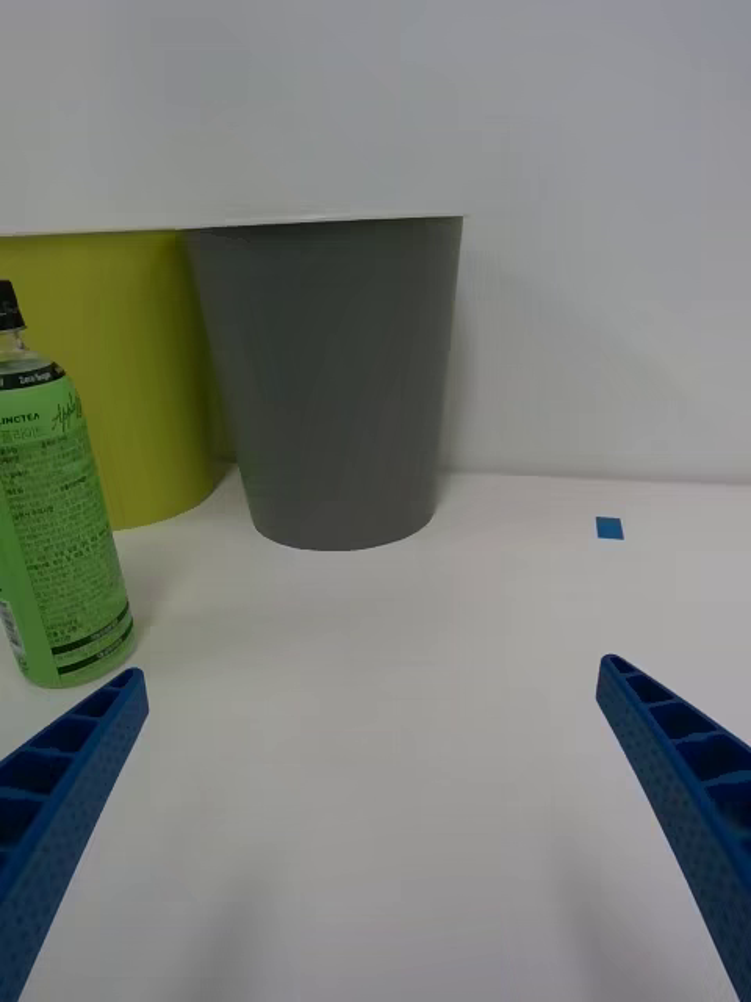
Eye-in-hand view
Before I do anything, I need to know how wide the gray bin located at column 332, row 373 is. Use a full sentence.
=> For the gray bin located at column 332, row 373, the width is 159 millimetres.
Please tell me the depth of the bottle located at column 63, row 600 as seen from the camera. Use a full sentence.
=> The camera depth at the bottle located at column 63, row 600 is 313 millimetres.
The gray bin located at column 332, row 373: how long? Use a full sentence.
=> Tip to tip, the gray bin located at column 332, row 373 measures about 224 millimetres.
Give me the depth of the gray bin located at column 332, row 373. Use a full sentence.
=> Relative to the camera, the gray bin located at column 332, row 373 sits at a depth of 398 millimetres.
